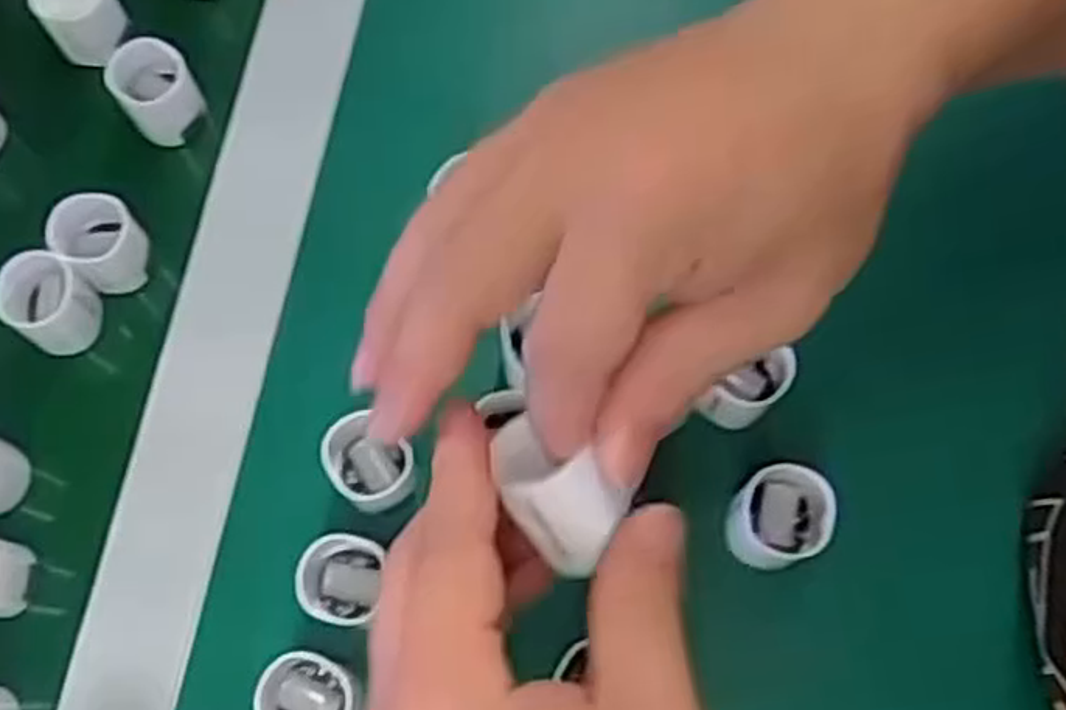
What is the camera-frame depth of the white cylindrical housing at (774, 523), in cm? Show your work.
Edges: (725, 517), (838, 516)
Real size parallel to the image plane ≈ 3.9 cm
Size in the image = √((838 − 725)² + (517 − 516)²) = 113 px
Focal length ≈ 1100 px
Distance from the camera = focal length × real size ÷ size in the image = 1100 × 3.9 ÷ 113 = 38.0 cm
